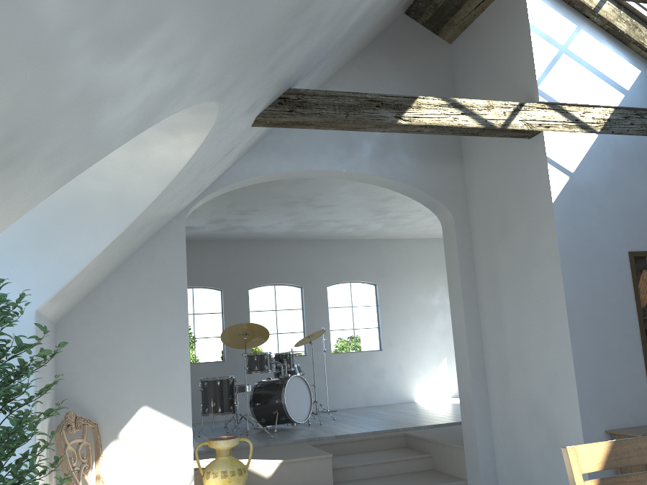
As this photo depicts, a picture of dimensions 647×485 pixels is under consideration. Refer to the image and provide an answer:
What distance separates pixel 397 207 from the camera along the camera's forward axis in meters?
9.19

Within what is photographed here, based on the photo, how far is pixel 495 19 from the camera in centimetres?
581

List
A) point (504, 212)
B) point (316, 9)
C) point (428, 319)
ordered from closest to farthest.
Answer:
point (316, 9)
point (504, 212)
point (428, 319)

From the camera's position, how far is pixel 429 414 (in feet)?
29.3

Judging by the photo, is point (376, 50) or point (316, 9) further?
point (376, 50)

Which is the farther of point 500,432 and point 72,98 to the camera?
point 500,432

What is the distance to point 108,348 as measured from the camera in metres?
5.08

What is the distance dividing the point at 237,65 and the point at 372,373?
8865 mm

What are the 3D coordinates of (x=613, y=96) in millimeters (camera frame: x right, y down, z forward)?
(2476, -1250, 5448)

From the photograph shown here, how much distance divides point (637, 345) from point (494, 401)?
141 centimetres

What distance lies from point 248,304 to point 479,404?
5.50m

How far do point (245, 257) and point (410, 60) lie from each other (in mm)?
5341

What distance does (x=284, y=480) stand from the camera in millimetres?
5989

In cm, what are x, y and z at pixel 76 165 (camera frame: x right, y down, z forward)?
(-87, -27, 225)

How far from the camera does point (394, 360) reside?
11.3m

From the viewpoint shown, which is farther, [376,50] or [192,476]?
[376,50]

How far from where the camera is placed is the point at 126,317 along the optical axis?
5.17 metres

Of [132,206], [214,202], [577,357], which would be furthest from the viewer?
[214,202]

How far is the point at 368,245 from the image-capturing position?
11.5 meters

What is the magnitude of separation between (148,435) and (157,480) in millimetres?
351

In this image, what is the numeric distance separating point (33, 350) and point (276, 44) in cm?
233

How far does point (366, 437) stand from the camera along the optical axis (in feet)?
23.7

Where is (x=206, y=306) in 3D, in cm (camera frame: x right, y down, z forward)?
(-193, 107, 1058)
